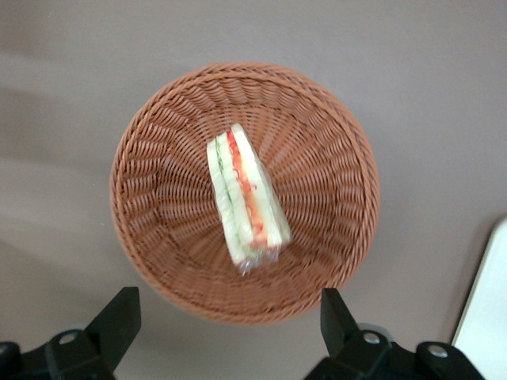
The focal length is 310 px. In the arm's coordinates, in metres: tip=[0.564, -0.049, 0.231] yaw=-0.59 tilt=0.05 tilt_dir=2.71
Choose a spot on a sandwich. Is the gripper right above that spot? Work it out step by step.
Sandwich: at (244, 199)
Spot straight below the gripper: (246, 233)
Offset right in the picture: about -0.003 m
Offset up in the picture: about 0.027 m
Picture right, in the arm's axes = (cos(yaw), sin(yaw)) = (cos(-0.59), sin(-0.59)) = (0.831, -0.556)
Picture up, in the arm's axes = (-sin(yaw), cos(yaw)) = (0.556, 0.831)
Move = offset right * picture right + offset up * picture up = -0.003 * (0.831, -0.556) + 0.027 * (0.556, 0.831) = (0.013, 0.024) m
New position = tip + move = (0.564, -0.049) + (0.013, 0.024) = (0.577, -0.025) m
Length of the move = sqrt(0.013^2 + 0.024^2) = 0.027 m
Lined up (within 0.02 m)? 0.027 >= 0.02, so no
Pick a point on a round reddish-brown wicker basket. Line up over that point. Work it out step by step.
Round reddish-brown wicker basket: at (151, 229)
Spot straight below the gripper: (246, 233)
Offset right in the picture: about -0.123 m
Offset up in the picture: about -0.026 m
Picture right, in the arm's axes = (cos(yaw), sin(yaw)) = (cos(-0.59), sin(-0.59)) = (0.831, -0.556)
Picture up, in the arm's axes = (-sin(yaw), cos(yaw)) = (0.556, 0.831)
Move = offset right * picture right + offset up * picture up = -0.123 * (0.831, -0.556) + (-0.026) * (0.556, 0.831) = (-0.117, 0.047) m
New position = tip + move = (0.564, -0.049) + (-0.117, 0.047) = (0.447, -0.002) m
Length of the move = sqrt((-0.117)^2 + 0.047^2) = 0.126 m
Already lined up (within 0.02 m)? 0.126 >= 0.02, so no
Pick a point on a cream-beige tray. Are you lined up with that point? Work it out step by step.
Cream-beige tray: at (487, 317)
Spot straight below the gripper: (246, 233)
Offset right in the picture: about 0.308 m
Offset up in the picture: about -0.156 m
Picture right, in the arm's axes = (cos(yaw), sin(yaw)) = (cos(-0.59), sin(-0.59)) = (0.831, -0.556)
Picture up, in the arm's axes = (-sin(yaw), cos(yaw)) = (0.556, 0.831)
Move = offset right * picture right + offset up * picture up = 0.308 * (0.831, -0.556) + (-0.156) * (0.556, 0.831) = (0.169, -0.301) m
New position = tip + move = (0.564, -0.049) + (0.169, -0.301) = (0.733, -0.350) m
Length of the move = sqrt(0.169^2 + (-0.301)^2) = 0.345 m
Lined up (within 0.02 m)? 0.345 >= 0.02, so no
